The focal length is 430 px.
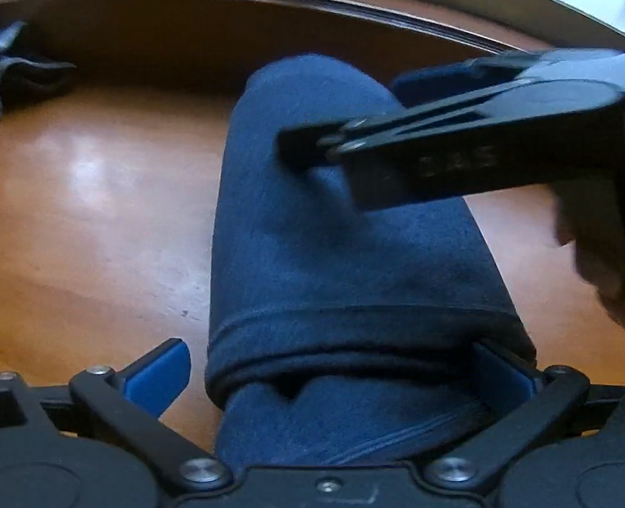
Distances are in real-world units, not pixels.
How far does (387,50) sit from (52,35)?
351 millimetres

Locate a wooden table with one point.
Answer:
[77, 217]

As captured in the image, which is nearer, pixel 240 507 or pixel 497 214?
pixel 240 507

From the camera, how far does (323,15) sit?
0.330 meters

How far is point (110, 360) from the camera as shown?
211 mm

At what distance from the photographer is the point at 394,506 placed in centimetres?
5.1

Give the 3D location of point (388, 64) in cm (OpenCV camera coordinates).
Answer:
(6.8, -17.1, 35.5)

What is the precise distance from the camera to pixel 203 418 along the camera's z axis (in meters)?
0.200

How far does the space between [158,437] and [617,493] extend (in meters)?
0.076

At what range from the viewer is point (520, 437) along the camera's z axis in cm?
6.5

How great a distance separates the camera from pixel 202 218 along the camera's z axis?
295mm

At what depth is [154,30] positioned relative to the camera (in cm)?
34.8

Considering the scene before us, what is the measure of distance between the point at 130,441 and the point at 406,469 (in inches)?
1.88

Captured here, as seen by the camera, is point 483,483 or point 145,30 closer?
point 483,483

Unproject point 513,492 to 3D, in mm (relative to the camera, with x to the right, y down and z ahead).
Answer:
(29, 35, 50)

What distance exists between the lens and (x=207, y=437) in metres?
0.193

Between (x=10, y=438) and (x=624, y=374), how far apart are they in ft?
1.157
